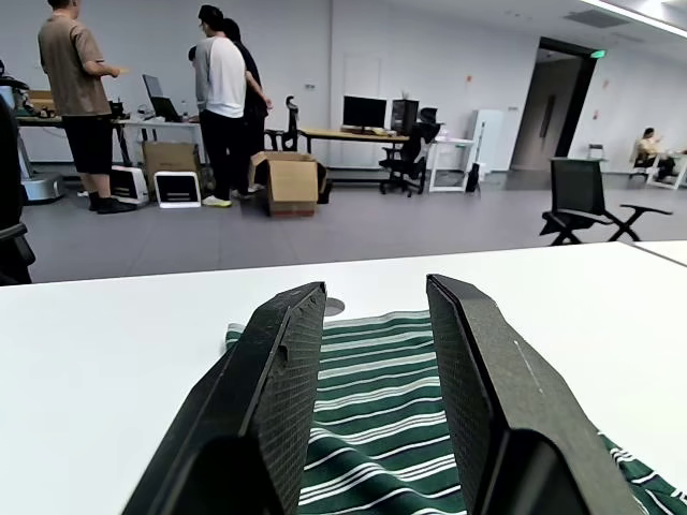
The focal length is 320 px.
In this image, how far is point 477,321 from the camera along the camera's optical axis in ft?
0.219

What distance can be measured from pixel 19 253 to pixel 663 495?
130.6 cm

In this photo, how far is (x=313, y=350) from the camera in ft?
0.279

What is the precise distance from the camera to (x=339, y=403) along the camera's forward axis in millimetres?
289

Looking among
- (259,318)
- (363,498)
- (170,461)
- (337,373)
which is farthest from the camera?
(337,373)

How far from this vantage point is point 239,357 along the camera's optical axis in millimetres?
62

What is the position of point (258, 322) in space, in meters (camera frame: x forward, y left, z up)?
(0.071, 0.021, -0.010)

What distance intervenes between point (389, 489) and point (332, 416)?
0.254 ft

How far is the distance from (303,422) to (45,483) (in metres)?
0.274

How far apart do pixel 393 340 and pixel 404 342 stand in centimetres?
1.3

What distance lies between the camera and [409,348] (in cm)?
36.7

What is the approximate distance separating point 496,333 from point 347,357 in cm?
29.8

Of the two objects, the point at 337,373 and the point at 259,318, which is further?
the point at 337,373

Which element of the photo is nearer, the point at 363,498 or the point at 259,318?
the point at 259,318

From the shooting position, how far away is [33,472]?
0.226m

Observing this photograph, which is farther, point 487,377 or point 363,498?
point 363,498

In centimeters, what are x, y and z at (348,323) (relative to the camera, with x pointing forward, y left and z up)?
(41.0, 0.7, -6.1)

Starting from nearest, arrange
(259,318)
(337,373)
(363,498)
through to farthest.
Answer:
(259,318), (363,498), (337,373)

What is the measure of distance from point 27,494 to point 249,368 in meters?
0.285

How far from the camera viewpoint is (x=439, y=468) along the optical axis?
237 millimetres

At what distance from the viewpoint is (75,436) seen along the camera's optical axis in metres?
0.257

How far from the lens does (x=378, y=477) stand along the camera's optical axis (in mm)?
218

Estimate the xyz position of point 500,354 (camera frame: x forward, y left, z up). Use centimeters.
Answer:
(6.0, -2.7, -1.5)
